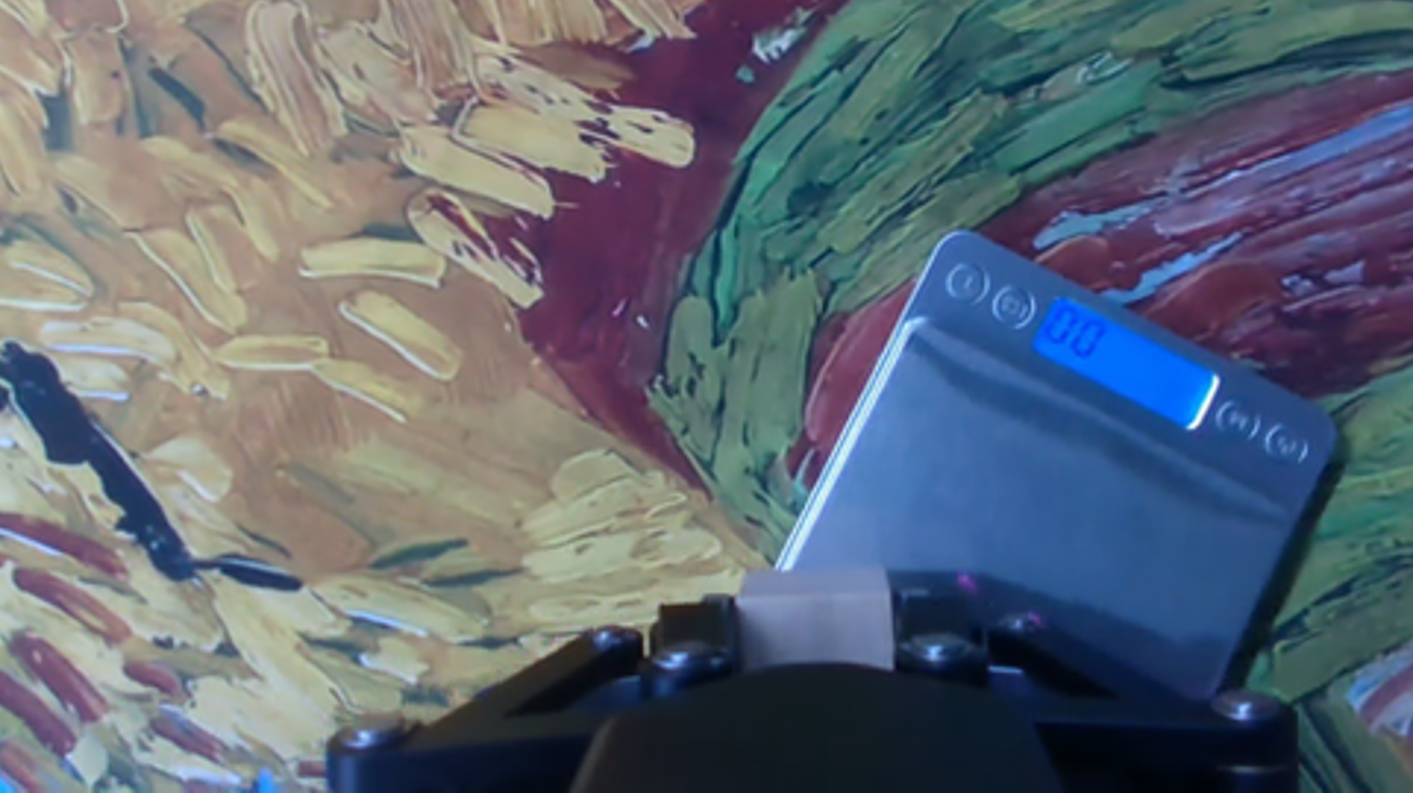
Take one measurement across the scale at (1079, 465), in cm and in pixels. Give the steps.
Real span ≈ 10.6 cm
Edges: (861, 393), (1267, 594)
Span in the image = sqrt((1267 - 861)^2 + (594 - 393)^2) = 453 px
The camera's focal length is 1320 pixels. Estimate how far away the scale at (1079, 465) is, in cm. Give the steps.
Depth = focal length * real span / span in the image = 1320 * 10.6 / 453 = 30.9 cm
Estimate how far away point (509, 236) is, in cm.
33.1
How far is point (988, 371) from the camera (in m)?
0.316
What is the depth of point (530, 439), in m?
0.328
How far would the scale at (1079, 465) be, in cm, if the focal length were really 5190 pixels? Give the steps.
Depth = focal length * real span / span in the image = 5190 * 10.6 / 453 = 121.4 cm
